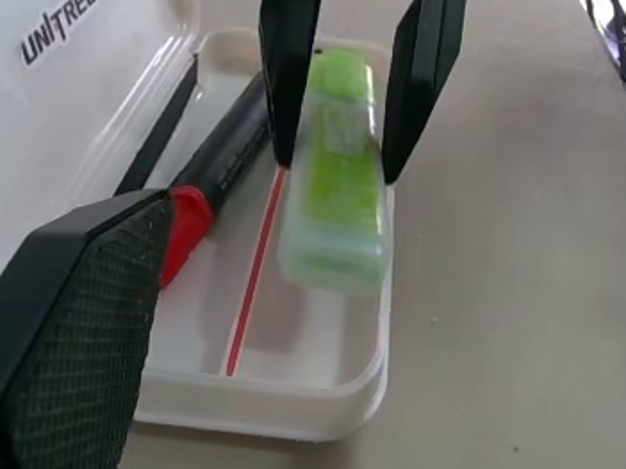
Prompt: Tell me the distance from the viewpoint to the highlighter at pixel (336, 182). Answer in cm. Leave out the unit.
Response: 20

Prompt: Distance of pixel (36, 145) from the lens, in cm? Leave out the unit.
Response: 20

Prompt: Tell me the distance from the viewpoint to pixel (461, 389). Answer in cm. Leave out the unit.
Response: 18

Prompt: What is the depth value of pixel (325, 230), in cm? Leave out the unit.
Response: 18

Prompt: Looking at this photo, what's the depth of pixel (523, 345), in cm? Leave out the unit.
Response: 20

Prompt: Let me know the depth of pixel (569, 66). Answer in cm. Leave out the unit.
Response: 35

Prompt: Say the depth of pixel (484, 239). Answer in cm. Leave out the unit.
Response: 23

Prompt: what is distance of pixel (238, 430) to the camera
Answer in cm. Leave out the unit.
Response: 17

